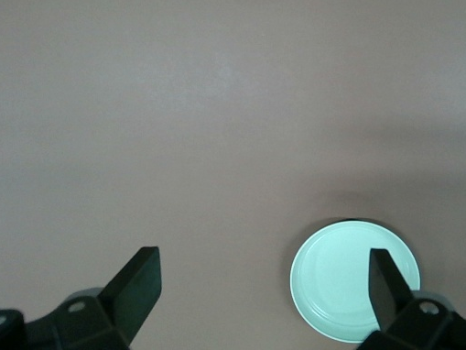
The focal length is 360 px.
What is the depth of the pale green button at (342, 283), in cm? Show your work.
True size ≈ 18.8 cm
Edge pixels: (306, 321), (393, 233)
Apparent size = sqrt((393 - 306)^2 + (321 - 233)^2) = 124 px
Distance = focal length * true size / apparent size = 360 * 18.8 / 124 = 54.6 cm
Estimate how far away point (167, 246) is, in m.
0.569
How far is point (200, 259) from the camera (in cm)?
56.1
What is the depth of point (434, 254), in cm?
54.3
